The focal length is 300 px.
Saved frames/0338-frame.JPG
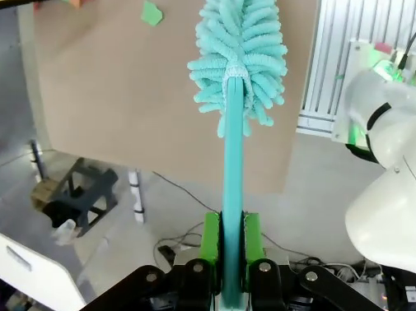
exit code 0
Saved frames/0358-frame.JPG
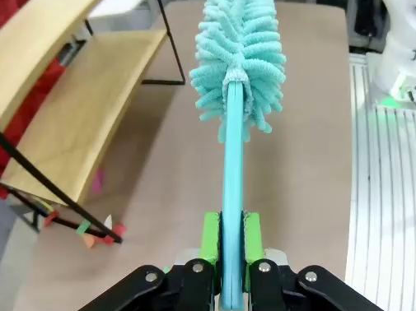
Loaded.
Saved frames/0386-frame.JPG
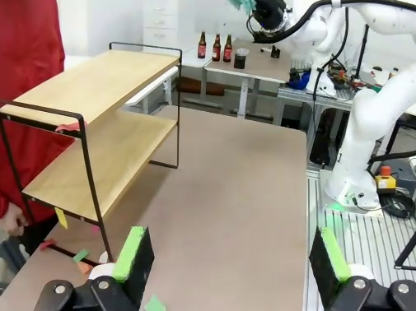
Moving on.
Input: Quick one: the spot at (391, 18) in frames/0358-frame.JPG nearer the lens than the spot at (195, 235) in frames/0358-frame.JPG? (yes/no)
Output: No
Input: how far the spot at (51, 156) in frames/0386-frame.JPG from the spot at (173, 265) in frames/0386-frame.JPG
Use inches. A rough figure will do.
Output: 18
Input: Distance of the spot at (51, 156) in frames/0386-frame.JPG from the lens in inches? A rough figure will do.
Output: 31
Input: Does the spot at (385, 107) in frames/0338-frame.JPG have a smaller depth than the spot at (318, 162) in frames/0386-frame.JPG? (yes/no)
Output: Yes
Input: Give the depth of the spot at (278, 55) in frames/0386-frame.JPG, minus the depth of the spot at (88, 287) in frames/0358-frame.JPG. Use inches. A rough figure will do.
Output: 78
